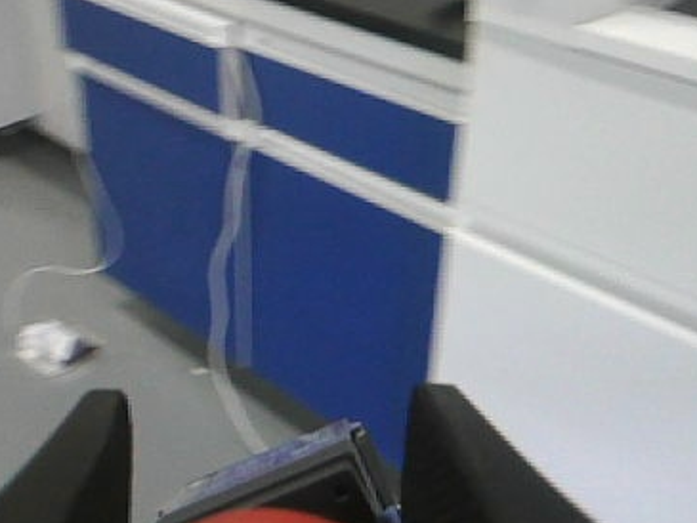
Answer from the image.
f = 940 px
Input: Quick one: depth of the spot at (239,388)?
A: 2.74 m
B: 1.67 m
Output: B
Input: Quick one: depth of the spot at (338,252)?
A: 1.33 m
B: 0.74 m
Output: A
Input: Quick one: depth of the spot at (8,23)?
A: 2.19 m
B: 3.68 m
Output: A
